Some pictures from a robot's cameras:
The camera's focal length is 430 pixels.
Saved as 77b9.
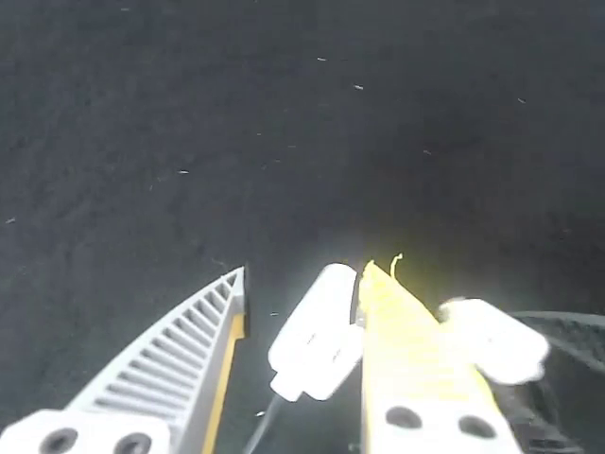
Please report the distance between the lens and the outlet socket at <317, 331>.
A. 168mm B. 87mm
A
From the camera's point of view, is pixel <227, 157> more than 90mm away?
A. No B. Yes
B
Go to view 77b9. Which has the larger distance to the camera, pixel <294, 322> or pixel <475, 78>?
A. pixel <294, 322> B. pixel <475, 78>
B
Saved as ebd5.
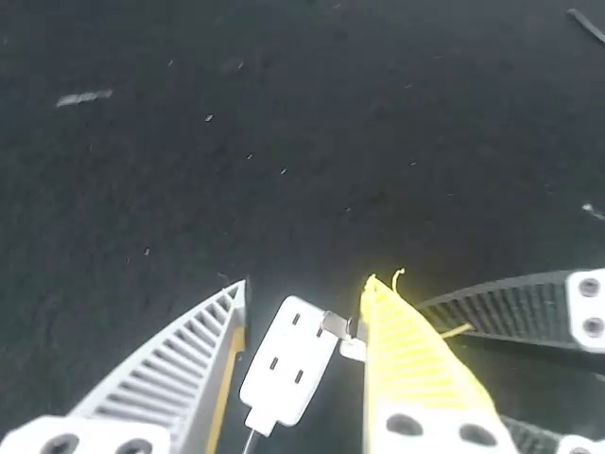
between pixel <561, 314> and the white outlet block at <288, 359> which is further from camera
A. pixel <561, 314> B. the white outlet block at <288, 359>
B
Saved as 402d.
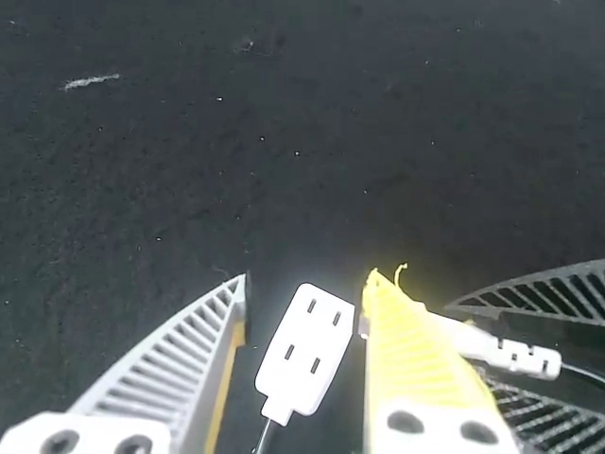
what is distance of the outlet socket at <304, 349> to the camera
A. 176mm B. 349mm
A
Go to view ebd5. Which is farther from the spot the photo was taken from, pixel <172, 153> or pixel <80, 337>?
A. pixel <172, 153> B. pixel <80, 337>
A
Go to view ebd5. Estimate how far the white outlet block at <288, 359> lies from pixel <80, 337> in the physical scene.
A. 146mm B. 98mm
B
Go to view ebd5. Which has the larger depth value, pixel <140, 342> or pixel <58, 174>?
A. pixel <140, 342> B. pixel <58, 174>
B
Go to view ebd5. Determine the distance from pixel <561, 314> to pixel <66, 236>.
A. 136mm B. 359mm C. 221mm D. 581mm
C
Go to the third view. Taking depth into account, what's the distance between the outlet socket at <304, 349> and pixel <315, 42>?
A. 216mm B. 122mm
A
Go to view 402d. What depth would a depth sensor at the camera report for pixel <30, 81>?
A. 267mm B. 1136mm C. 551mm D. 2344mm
A
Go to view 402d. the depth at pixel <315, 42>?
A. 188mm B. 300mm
B
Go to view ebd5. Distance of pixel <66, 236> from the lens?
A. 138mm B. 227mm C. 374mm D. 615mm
B
